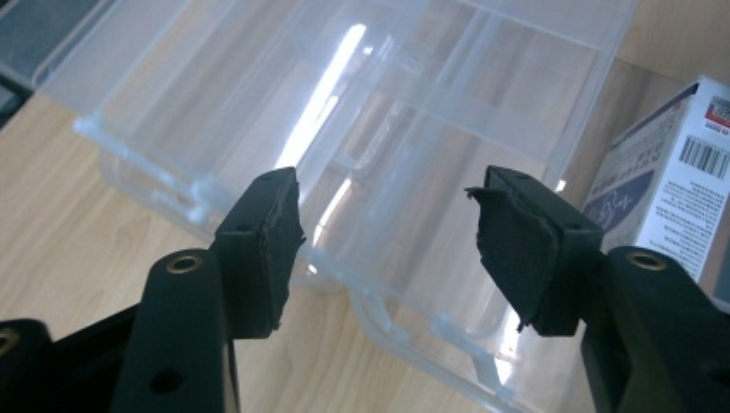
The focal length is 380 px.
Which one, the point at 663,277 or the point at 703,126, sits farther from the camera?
the point at 703,126

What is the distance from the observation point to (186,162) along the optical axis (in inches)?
12.81

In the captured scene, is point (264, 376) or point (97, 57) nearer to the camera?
point (264, 376)

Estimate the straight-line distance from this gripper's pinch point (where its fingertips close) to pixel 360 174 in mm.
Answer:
207

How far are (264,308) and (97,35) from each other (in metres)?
0.430

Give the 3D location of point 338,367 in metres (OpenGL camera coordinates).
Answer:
(-0.020, -0.116, -0.270)

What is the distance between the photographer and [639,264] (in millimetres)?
72

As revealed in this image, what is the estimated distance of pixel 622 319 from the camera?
0.064 metres

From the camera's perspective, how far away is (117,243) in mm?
306

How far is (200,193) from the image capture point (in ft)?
1.032

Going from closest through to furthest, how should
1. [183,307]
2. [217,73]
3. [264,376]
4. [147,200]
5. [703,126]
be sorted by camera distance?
[183,307], [703,126], [264,376], [147,200], [217,73]

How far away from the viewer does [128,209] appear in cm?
31.5

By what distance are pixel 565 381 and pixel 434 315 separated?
0.326ft

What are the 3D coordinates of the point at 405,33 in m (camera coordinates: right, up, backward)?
(0.038, 0.166, -0.356)

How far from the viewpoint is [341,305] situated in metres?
0.283

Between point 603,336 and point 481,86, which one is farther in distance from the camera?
point 481,86

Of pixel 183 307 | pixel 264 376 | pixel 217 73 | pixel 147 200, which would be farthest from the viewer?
pixel 217 73

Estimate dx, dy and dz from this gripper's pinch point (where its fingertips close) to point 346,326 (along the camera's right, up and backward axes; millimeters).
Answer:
(-18, -94, -171)

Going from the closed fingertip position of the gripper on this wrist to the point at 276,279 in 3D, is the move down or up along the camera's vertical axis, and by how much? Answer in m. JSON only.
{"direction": "down", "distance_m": 0.021}

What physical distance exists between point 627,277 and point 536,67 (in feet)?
1.055

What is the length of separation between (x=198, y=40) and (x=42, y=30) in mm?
163

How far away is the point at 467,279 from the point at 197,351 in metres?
0.254

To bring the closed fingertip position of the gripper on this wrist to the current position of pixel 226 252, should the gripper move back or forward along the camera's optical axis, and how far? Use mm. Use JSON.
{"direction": "back", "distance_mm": 30}

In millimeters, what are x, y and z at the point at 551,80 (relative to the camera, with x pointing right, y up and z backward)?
(167, 114, -333)

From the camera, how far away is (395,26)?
359 mm

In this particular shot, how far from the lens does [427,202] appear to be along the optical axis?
0.996 ft

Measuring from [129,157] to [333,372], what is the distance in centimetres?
25.5
